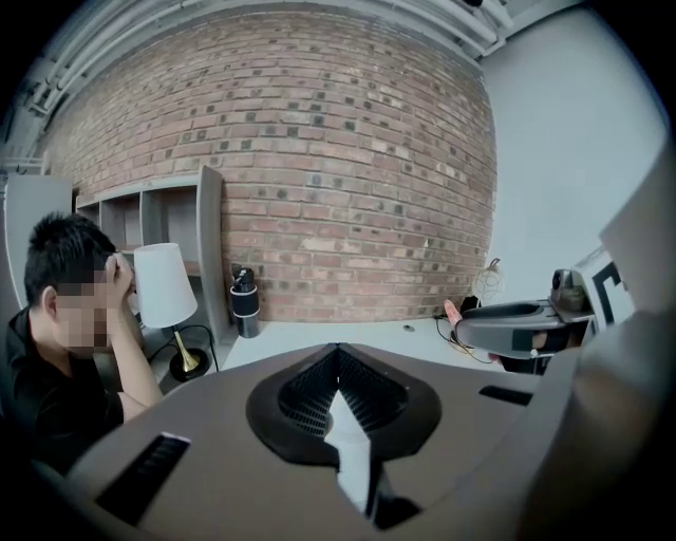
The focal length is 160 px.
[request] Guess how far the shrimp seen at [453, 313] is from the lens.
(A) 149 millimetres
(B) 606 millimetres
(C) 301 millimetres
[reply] A
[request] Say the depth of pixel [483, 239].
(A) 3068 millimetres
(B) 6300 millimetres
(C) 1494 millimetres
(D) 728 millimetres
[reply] D
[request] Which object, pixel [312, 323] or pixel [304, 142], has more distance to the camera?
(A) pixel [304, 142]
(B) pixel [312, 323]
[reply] B
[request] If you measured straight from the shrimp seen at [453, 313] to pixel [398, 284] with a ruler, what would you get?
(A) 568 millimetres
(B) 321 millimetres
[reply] A
